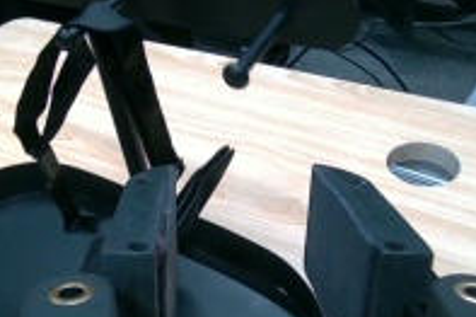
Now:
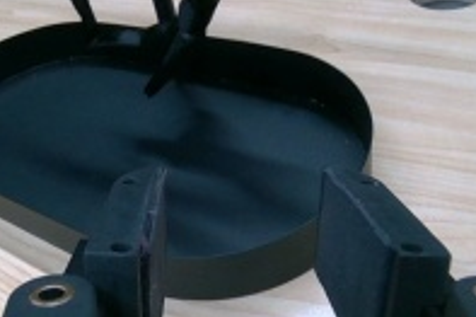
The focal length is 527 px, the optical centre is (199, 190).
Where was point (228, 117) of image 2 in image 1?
[198, 297]
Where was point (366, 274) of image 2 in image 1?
on the gripper
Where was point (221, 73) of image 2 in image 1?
[195, 242]
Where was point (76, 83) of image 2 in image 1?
[53, 224]
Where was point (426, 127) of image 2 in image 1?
out of view
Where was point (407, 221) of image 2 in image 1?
on the gripper
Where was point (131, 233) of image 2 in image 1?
on the gripper
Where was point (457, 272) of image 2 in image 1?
out of view
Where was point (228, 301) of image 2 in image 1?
out of view
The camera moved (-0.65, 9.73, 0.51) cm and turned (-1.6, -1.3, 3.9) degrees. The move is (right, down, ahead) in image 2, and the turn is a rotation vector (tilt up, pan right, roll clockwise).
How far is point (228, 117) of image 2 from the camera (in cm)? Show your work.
In image 1: (198, 297)
Lens distortion: small
Without the rotation = (198, 297) rotated by (1.6, 1.3, -3.9) degrees = (217, 281)
Disparity in y = 281 - 117 = 164 px
Pixels from centre = 281 - 190 = 91 px
Depth = (focal length · move down - pixels from centre · move ahead) / disparity = (527 · 9.73 - 91 · 0.51) / 164 = (5127.71 - 46.41) / 164 = 5081.3 / 164 = 31.0 cm
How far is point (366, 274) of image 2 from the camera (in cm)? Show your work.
In image 1: it moves with the camera, so can't triangulate
Estimated depth ≈ 8.2 cm
